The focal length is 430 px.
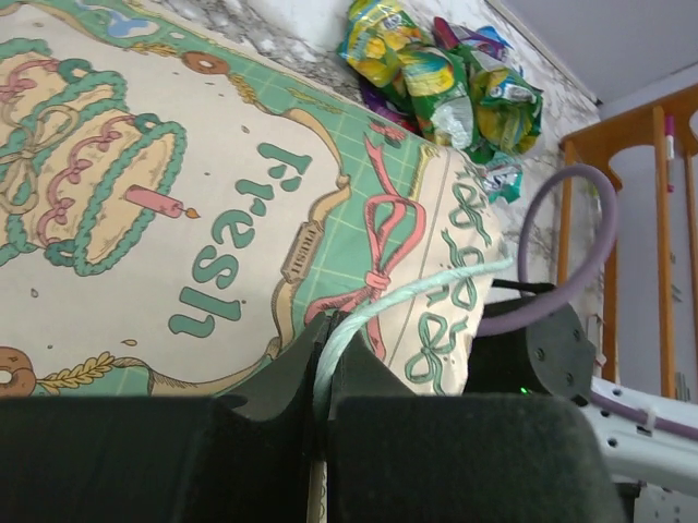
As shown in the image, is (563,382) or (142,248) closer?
(142,248)

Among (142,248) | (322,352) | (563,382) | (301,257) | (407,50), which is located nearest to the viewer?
(322,352)

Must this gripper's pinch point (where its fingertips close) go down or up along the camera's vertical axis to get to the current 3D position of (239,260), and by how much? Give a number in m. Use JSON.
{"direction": "up", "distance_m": 0.021}

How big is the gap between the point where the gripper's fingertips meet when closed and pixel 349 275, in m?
0.04

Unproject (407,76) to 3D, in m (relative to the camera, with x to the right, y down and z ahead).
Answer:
(0.054, -0.189, 0.421)

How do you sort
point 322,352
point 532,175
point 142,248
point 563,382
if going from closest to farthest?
point 322,352 → point 142,248 → point 563,382 → point 532,175

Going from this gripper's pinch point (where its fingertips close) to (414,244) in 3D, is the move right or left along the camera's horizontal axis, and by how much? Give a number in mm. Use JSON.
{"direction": "right", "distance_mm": 34}

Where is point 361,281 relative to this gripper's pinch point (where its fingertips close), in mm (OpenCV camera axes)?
(11, -12, 32)

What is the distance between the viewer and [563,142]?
0.76 m

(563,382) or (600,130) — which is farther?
(600,130)

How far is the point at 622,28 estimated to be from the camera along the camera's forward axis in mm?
775

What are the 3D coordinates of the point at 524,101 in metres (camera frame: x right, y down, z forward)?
(0.181, -0.175, 0.449)

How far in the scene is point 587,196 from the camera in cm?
79.3

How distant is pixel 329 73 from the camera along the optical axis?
45.2cm

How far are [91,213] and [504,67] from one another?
1.422 ft

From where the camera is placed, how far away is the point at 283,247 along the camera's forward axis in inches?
7.06

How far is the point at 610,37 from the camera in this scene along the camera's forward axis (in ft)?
2.60

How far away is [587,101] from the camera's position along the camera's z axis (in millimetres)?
886

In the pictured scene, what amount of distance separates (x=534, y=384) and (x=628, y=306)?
68.0cm

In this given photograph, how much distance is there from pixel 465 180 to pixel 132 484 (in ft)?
0.67

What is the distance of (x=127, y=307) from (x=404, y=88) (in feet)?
1.27

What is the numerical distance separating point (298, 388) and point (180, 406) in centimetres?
4.9

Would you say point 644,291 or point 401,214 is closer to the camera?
point 401,214

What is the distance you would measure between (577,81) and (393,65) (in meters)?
0.64

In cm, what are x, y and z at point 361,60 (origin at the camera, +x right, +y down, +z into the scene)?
(0.9, -21.5, 44.2)

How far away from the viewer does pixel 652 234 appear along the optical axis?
2.498 feet

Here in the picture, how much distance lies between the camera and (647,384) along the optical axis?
0.74m
